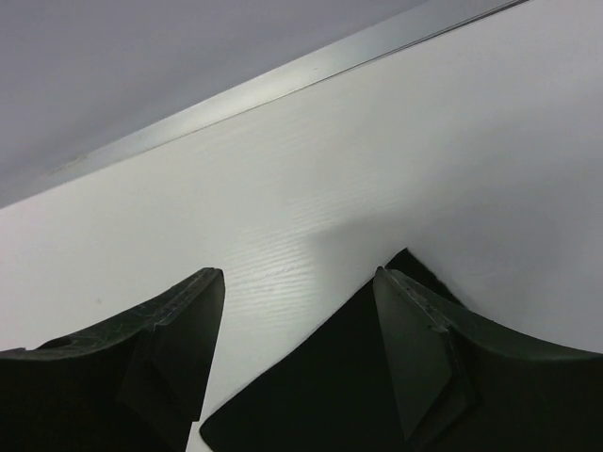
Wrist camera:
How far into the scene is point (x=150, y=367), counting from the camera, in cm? Around 7.9 cm.
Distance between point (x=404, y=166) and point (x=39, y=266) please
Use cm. About 26.2 cm, straight-line.
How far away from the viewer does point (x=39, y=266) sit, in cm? 26.6 cm.
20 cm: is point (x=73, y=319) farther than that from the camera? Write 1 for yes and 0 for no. 1
